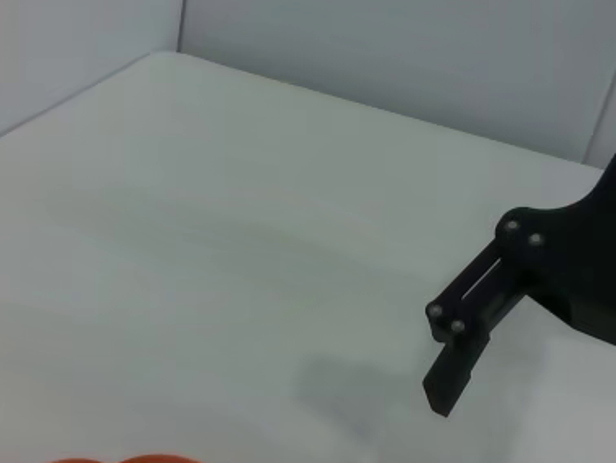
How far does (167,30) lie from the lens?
892mm

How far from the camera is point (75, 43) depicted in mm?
737

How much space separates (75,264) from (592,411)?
0.292 meters

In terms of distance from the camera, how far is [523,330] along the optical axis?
0.592 metres

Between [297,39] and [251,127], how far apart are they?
148mm

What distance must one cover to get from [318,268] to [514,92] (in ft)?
1.092

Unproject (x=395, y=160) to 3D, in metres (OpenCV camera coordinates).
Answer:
(0.068, -0.055, 0.779)

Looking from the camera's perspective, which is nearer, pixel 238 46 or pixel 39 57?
pixel 39 57

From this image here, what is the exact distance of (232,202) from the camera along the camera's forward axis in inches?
25.92

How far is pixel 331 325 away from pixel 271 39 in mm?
417

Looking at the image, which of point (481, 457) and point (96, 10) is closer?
point (481, 457)

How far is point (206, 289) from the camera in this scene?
55.8 centimetres

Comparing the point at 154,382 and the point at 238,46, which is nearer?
the point at 154,382

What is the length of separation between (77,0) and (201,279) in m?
0.270

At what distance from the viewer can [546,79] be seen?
33.25 inches

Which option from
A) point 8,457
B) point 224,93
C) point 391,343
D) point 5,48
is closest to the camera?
point 8,457

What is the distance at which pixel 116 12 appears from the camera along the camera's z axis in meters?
0.785

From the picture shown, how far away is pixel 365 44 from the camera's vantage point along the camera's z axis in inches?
34.49

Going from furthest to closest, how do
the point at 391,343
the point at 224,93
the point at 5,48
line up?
the point at 224,93, the point at 5,48, the point at 391,343

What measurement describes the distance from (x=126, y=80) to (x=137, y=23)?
52 millimetres

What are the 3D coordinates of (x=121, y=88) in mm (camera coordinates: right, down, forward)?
(-150, -115, 801)

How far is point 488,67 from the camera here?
2.804ft

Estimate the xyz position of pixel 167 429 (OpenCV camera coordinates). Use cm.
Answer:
(-6.4, 9.0, 44.7)
